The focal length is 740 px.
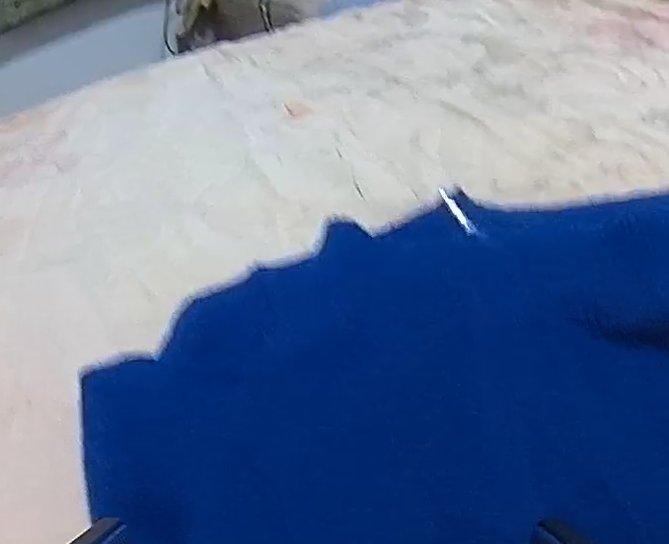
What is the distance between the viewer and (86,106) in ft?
1.803

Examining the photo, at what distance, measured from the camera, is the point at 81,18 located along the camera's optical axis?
4.101 feet

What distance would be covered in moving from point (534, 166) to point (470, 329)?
5.10 inches

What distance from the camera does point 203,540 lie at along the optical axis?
0.182m

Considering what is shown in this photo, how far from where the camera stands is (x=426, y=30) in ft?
1.758

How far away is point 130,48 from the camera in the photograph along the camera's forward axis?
1.317 metres

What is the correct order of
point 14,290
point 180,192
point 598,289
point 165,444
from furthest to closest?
1. point 180,192
2. point 14,290
3. point 598,289
4. point 165,444

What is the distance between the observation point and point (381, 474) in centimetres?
19.5

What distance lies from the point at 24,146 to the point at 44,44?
86.1 centimetres

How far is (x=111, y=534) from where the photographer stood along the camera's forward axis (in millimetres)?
122

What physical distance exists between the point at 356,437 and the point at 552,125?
0.755ft

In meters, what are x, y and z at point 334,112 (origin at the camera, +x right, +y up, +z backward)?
(0.000, 0.095, -0.432)

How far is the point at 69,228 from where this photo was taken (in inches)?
14.87

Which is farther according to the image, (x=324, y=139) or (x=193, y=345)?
(x=324, y=139)

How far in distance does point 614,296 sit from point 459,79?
0.237m

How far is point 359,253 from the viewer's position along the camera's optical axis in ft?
0.938

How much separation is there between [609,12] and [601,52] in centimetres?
9.3

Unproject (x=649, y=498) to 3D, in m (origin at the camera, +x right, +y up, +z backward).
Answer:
(0.082, -0.057, -0.173)

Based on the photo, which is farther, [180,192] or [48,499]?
[180,192]

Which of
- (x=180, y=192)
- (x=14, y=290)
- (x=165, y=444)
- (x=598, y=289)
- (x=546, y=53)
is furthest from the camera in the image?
(x=546, y=53)

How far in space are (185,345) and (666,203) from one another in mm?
205

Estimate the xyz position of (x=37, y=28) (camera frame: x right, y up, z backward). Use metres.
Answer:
(-0.535, 0.455, -1.223)

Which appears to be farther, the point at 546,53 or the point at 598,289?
the point at 546,53
